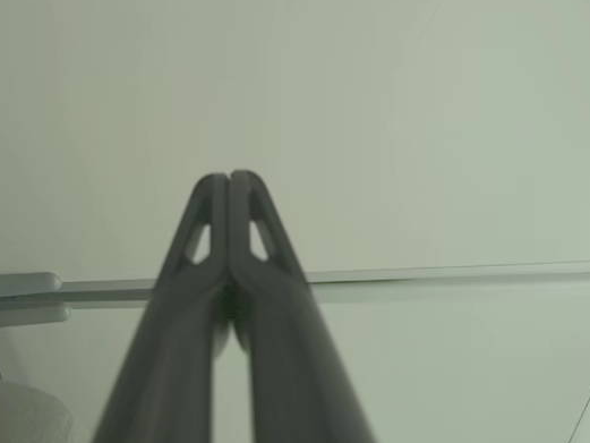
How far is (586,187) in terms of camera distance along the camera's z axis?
0.879 m

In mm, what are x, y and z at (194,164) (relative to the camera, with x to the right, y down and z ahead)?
(-143, -81, 778)

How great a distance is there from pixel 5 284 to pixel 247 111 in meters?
0.522

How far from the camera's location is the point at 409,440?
4.242 ft

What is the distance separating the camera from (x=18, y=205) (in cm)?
79.9

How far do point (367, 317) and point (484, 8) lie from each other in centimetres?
56.3

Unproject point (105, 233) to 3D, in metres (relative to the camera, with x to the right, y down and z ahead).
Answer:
(-0.296, 0.020, 0.855)

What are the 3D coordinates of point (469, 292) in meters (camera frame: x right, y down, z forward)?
(0.294, 0.117, 0.989)

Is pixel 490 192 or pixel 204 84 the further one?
pixel 490 192

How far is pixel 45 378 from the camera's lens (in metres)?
1.093

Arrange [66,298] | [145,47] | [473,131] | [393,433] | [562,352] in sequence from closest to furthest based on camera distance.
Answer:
[145,47]
[473,131]
[66,298]
[562,352]
[393,433]

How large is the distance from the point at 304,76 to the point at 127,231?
37.4 centimetres

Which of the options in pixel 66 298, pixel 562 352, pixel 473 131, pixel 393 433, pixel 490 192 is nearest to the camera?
pixel 473 131

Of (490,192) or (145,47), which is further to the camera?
(490,192)

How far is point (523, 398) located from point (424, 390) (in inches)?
8.37

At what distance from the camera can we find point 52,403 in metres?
0.707

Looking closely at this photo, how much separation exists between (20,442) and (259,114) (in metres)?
0.486

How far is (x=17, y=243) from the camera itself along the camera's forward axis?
85.0 centimetres

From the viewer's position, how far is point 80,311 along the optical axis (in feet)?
3.195

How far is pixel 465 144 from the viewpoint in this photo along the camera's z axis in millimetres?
803

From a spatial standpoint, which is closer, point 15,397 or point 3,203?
point 15,397

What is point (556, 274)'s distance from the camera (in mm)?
992

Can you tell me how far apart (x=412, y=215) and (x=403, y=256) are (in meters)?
0.089
